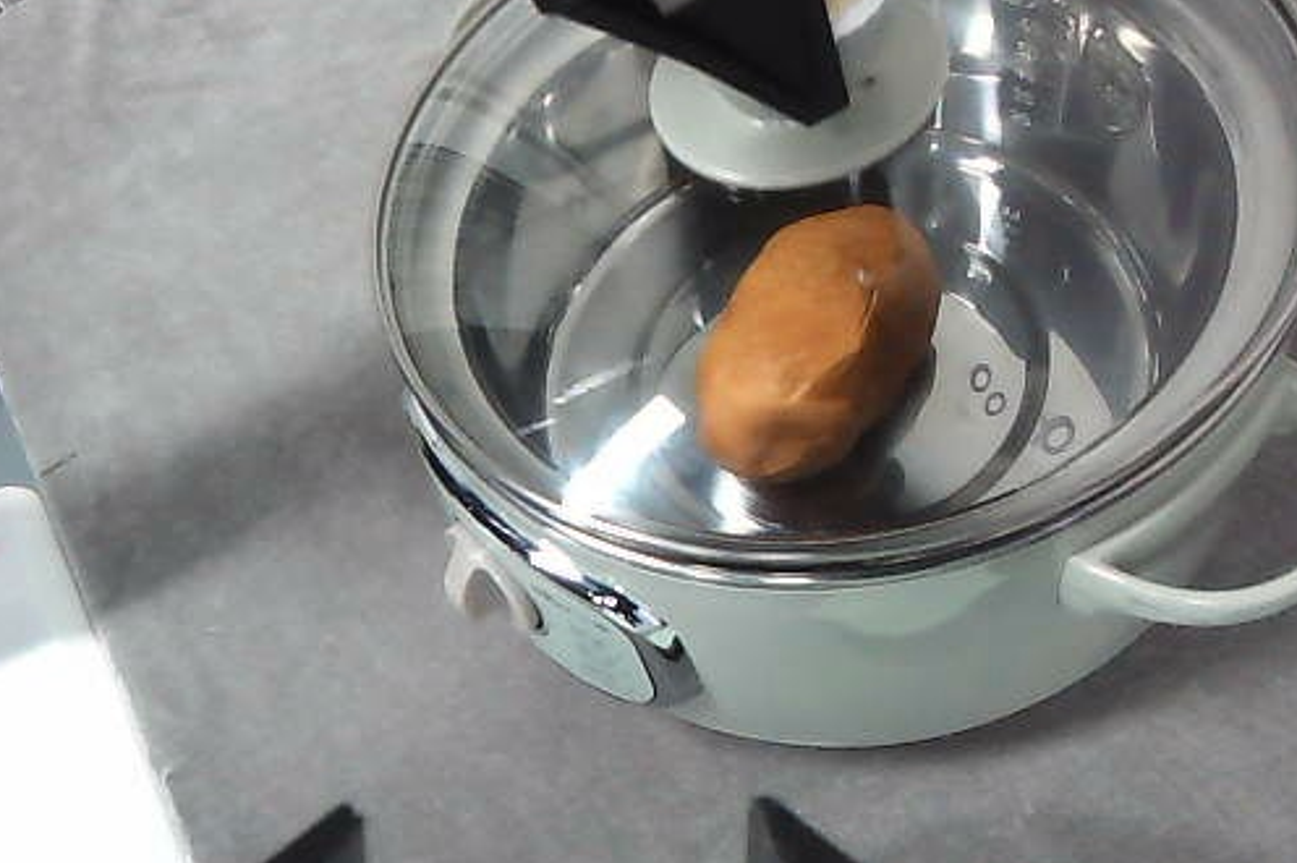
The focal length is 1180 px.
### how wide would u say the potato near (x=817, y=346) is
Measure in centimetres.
5.9 centimetres.

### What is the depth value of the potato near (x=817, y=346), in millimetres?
330 millimetres.

